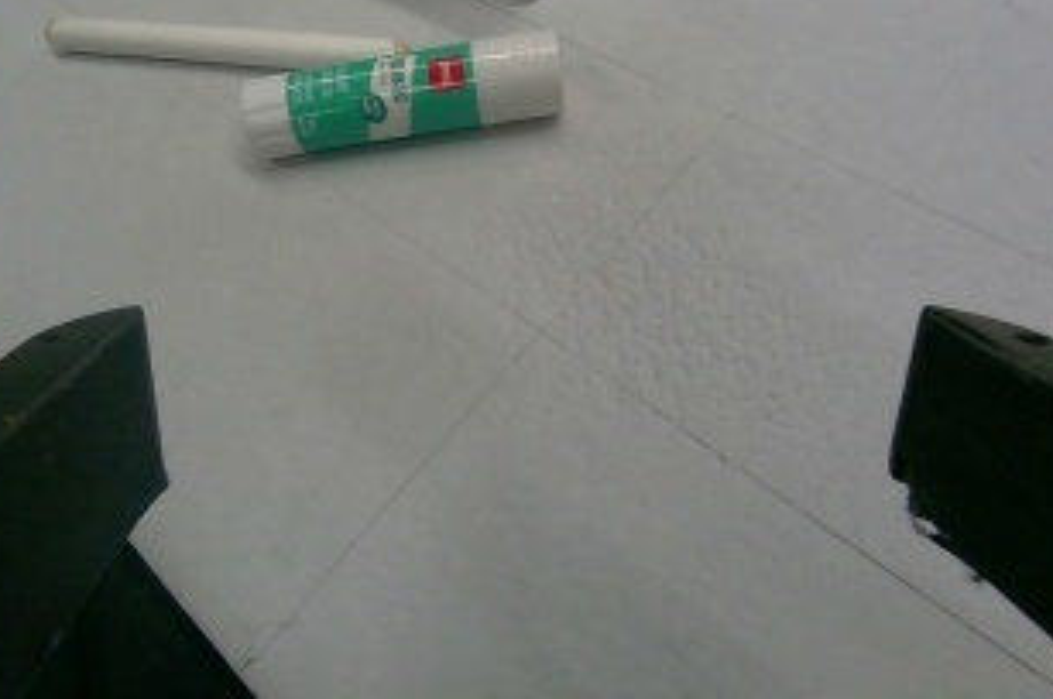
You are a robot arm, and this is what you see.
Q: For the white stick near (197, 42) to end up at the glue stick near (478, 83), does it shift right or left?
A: Right.
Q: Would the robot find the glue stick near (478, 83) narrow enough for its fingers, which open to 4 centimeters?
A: Yep.
